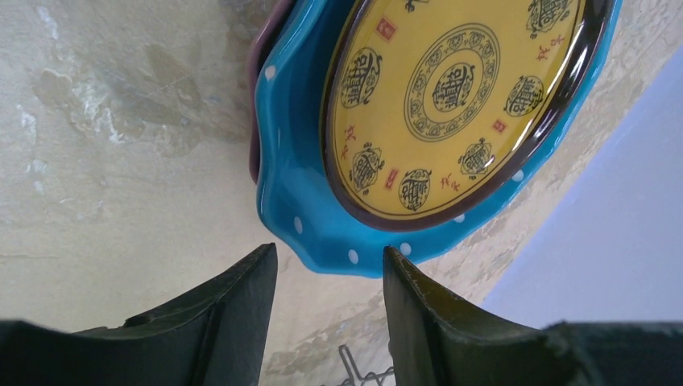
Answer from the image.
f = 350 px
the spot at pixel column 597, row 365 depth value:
0.030 meters
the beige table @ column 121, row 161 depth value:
0.147 meters
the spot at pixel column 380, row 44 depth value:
0.126 meters
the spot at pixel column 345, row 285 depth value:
0.298 meters
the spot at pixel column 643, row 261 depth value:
0.332 meters
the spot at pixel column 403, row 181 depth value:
0.178 meters
